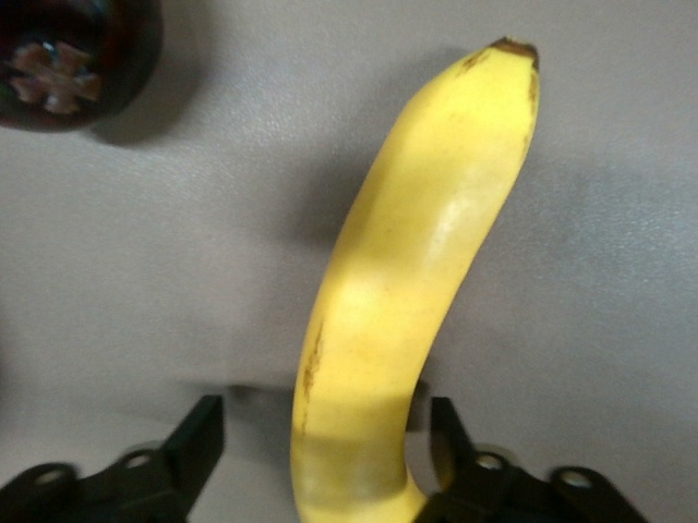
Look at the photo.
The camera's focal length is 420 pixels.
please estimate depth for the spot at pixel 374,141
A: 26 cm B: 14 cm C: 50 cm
B: 14 cm
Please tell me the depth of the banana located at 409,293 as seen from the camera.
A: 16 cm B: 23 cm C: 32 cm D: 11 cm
D: 11 cm
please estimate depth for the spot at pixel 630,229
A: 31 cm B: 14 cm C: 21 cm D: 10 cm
B: 14 cm
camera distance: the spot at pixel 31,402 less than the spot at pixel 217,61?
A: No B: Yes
A: No
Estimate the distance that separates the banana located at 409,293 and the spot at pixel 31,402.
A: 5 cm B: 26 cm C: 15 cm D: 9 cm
C: 15 cm
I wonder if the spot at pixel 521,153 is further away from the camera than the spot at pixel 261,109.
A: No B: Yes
A: No
